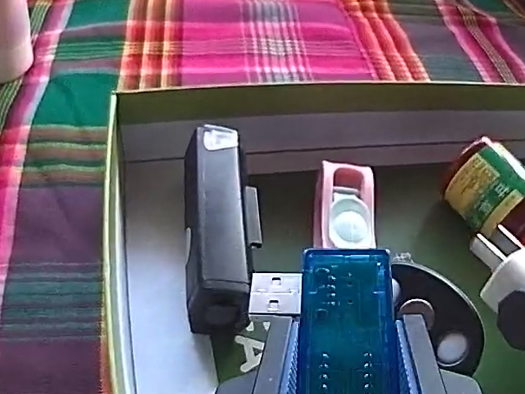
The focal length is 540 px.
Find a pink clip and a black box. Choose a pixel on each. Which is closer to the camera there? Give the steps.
Pink clip: pixel (348, 203), depth ≈ 17.8 cm
Black box: pixel (218, 230), depth ≈ 15.6 cm
Depths: 15.6 < 17.8
Closer: black box
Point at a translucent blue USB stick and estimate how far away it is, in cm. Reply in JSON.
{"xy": [344, 386], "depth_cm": 11.3}
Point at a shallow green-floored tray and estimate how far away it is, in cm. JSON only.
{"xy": [344, 108], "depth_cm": 20.8}
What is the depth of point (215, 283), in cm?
14.3
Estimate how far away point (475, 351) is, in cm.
14.9
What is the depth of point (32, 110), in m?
0.206
